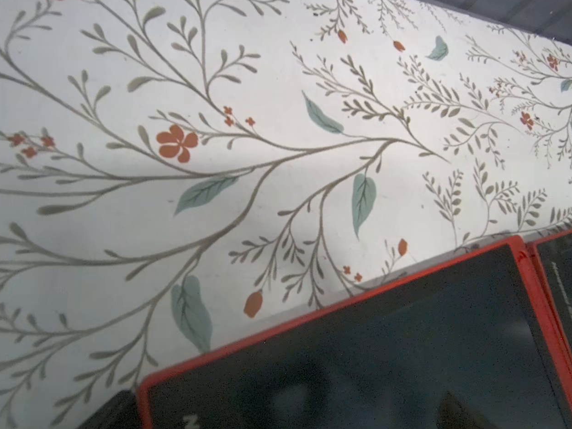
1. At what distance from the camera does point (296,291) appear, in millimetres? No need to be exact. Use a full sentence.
From the lens, point (296,291) is about 129 millimetres away.
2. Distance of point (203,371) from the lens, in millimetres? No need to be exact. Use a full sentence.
The camera sees point (203,371) at a depth of 102 millimetres.
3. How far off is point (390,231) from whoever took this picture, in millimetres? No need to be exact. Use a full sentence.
The camera sees point (390,231) at a depth of 158 millimetres.
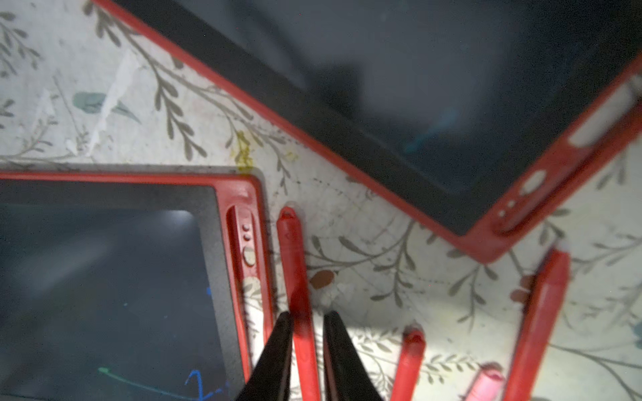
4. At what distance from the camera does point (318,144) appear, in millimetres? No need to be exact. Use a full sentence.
From the lens, point (318,144) is about 70 millimetres away.
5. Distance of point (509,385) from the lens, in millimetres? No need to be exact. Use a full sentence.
The camera sees point (509,385) at a depth of 95 millimetres.
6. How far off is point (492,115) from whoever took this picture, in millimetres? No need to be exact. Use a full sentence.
The camera sees point (492,115) at a depth of 63 millimetres.
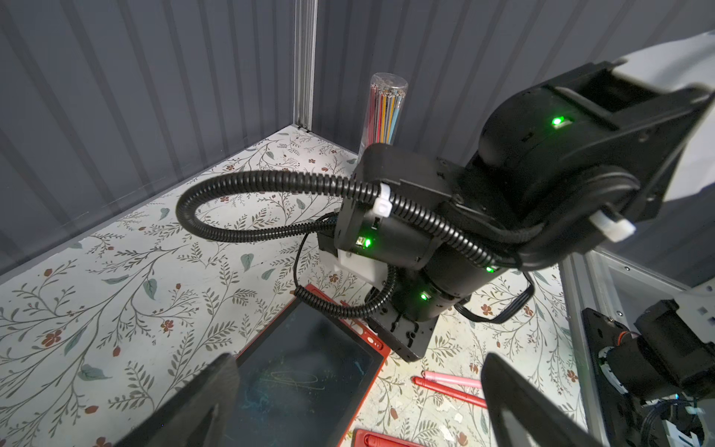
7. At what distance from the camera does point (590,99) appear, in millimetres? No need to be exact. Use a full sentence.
From the lens, point (590,99) is about 134 millimetres away.
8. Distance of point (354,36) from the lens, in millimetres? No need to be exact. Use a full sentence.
The camera sees point (354,36) at a depth of 567 millimetres.
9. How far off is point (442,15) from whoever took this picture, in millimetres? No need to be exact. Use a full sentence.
The camera sees point (442,15) at a depth of 476 millimetres.
